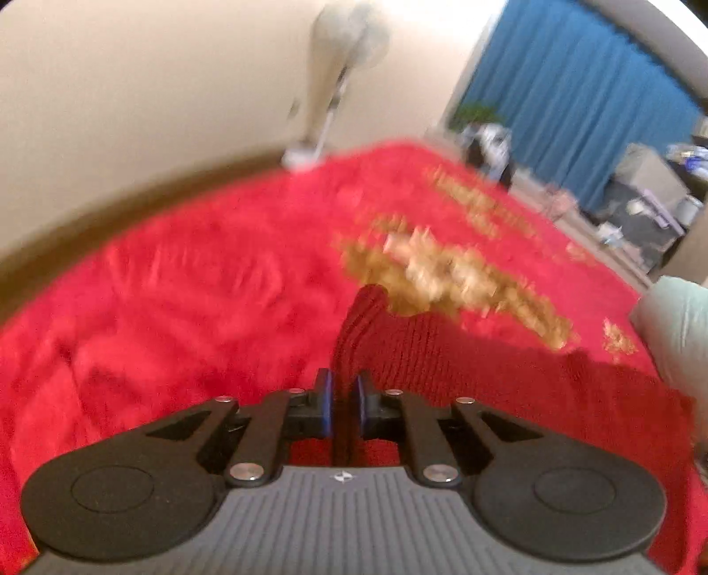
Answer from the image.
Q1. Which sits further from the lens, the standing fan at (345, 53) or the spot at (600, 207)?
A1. The spot at (600, 207).

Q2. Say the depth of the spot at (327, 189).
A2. 61.0 cm.

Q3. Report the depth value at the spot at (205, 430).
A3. 7.3 cm.

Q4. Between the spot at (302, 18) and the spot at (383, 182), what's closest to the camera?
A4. The spot at (383, 182).

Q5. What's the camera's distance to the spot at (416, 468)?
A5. 6.1 cm.

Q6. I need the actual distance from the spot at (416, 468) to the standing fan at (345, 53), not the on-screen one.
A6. 199.0 cm.

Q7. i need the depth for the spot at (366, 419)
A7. 9.9 cm.

